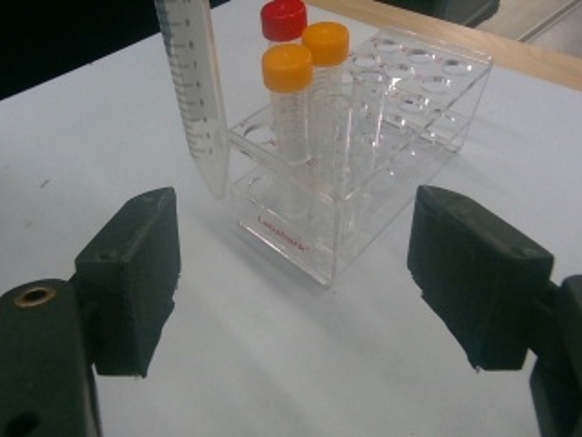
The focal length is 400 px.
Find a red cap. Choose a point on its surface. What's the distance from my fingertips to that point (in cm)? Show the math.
Where the fingertips would meet: at (298, 241), depth ≈ 11.2 cm
Red cap: at (279, 26), depth ≈ 17.4 cm
Ahead = object depth - fingertip depth = 17.4 - 11.2 = 6.2 cm
Right of the fingertips ≈ -0.3 cm
Down from the fingertips ≈ -9.1 cm
Distance = sqrt(ahead^2 + right^2 + down^2) = sqrt(6.2^2 + (-0.3)^2 + (-9.1)^2) = 11.0 cm
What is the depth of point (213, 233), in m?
0.259
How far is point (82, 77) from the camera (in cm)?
40.9
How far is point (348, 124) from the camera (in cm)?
21.0
